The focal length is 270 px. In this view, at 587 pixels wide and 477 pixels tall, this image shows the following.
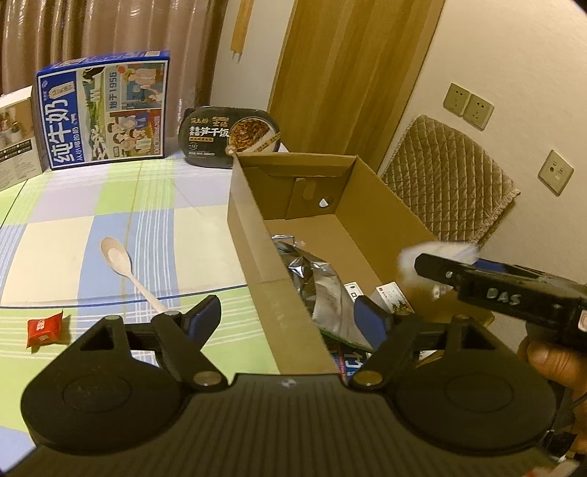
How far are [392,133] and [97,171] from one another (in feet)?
3.052

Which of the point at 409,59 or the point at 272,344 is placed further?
the point at 409,59

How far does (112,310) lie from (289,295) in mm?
231

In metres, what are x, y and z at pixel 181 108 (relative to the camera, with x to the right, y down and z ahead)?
(-0.567, -0.665, 1.268)

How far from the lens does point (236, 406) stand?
50mm

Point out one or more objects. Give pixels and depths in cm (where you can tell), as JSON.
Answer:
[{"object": "pale spoon", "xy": [121, 261], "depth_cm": 32.7}, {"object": "blue milk carton", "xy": [105, 110], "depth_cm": 40.2}, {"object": "black ready-meal tray", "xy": [229, 138], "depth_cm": 52.7}, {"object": "crumpled silver foil bag", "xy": [319, 283], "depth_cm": 24.8}, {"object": "small red sachet", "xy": [44, 328]}, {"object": "checked tablecloth", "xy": [73, 235], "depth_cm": 33.6}]

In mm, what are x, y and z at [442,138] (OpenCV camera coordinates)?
(459, -285, 691)

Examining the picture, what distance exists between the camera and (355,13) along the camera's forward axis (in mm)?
536

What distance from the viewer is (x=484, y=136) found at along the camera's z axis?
0.602 metres

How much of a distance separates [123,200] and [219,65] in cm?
99.9

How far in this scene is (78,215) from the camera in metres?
0.366

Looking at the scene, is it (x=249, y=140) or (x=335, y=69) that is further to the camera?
(x=335, y=69)

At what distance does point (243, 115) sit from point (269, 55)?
0.911 ft

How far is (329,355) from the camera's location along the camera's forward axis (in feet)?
0.558

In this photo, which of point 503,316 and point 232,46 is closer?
point 503,316

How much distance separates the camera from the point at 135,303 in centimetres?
29.9

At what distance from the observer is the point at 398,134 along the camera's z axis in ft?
2.941

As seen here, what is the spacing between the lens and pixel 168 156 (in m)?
0.548
